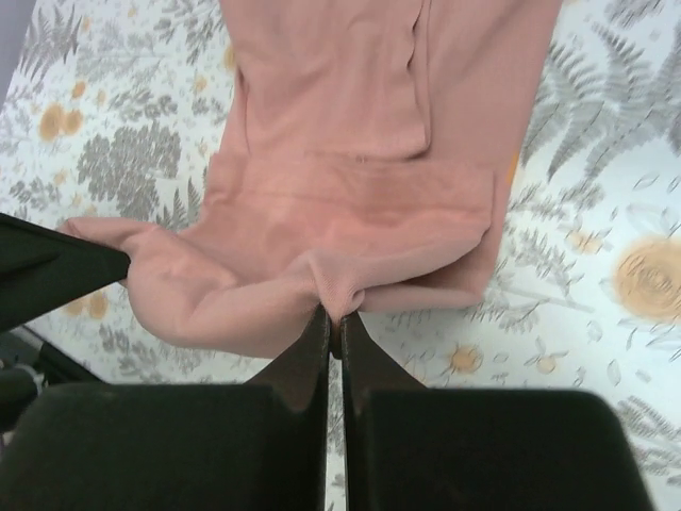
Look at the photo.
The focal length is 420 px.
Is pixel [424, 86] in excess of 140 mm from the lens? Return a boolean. True
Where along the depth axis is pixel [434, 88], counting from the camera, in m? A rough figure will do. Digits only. 0.29
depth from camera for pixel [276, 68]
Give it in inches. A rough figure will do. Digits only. 13
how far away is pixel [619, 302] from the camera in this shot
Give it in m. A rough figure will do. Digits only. 0.24
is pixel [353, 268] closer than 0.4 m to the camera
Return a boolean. True
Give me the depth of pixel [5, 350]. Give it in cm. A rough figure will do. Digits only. 46
